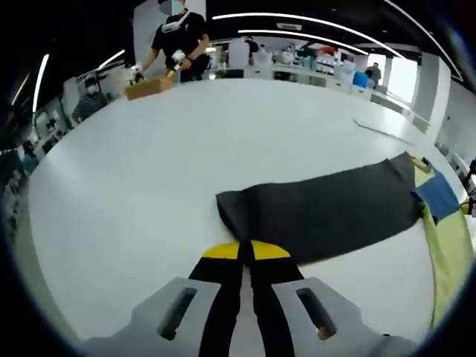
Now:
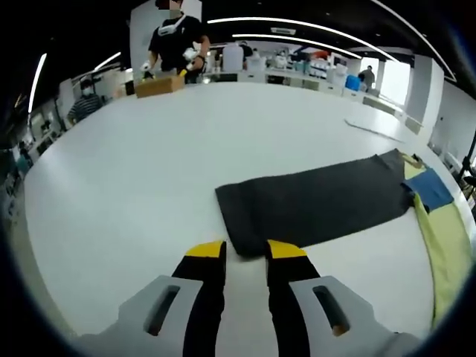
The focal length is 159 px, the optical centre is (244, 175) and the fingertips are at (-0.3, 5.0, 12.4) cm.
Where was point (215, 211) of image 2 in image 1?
[217, 217]
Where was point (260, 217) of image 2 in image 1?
[263, 228]
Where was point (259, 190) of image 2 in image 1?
[263, 198]
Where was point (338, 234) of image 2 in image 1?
[345, 249]
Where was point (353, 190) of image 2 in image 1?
[363, 199]
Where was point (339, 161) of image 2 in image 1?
[349, 167]
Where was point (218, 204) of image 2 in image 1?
[220, 211]
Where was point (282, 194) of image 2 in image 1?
[287, 203]
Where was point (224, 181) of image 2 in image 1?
[225, 188]
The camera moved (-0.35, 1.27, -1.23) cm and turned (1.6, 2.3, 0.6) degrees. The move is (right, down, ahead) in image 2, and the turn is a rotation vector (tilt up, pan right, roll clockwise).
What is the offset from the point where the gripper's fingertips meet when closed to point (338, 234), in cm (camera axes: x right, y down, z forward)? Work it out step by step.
Match in image 1: (345, 249)
Lens distortion: too large to triangulate
Estimated depth ≈ 13.4 cm
Right of the camera ≈ 9.6 cm
Down from the camera ≈ 6.1 cm
Offset = (right, down, depth) − fingertips = (9.6, 6.1, 13.4) − (-0.3, 5.0, 12.4) = (9.9, 1.1, 1.0) cm
Would the fingertips close on that exact spot? no
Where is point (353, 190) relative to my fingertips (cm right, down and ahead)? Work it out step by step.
Match in image 1: (363, 199)
Lens distortion: too large to triangulate
Estimated depth ≈ 18.3 cm
Right of the camera ≈ 15.2 cm
Down from the camera ≈ 2.1 cm
Offset = (right, down, depth) − fingertips = (15.2, 2.1, 18.3) − (-0.3, 5.0, 12.4) = (15.5, -2.9, 5.9) cm
Would the fingertips close on that exact spot? no
